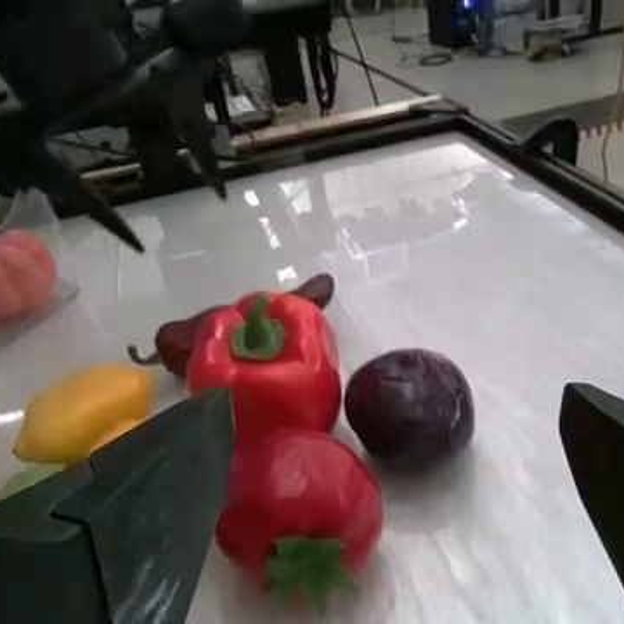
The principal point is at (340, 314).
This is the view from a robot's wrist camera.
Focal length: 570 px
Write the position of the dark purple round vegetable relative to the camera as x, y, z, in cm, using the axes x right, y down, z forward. (2.6, 3.8, 26.2)
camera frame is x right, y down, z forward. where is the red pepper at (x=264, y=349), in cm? (-4.0, 1.6, 27.2)
